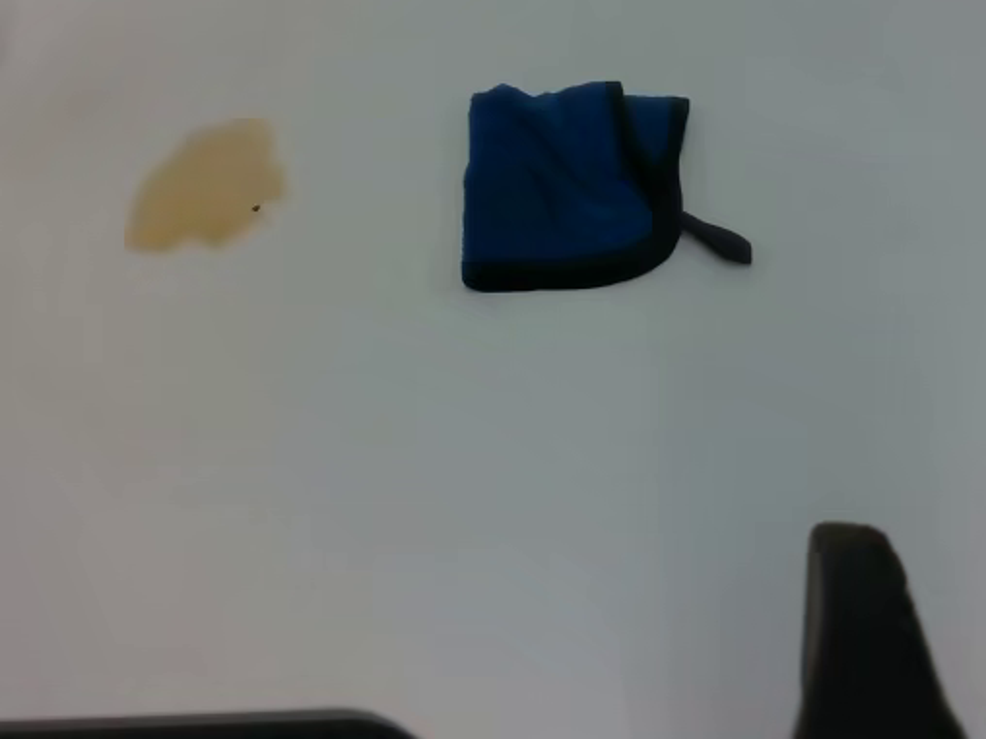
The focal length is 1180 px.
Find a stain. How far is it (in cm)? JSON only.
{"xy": [208, 191], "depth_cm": 59.8}
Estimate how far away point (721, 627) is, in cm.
45.8
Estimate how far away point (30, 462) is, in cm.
51.9
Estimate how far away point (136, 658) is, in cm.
46.8
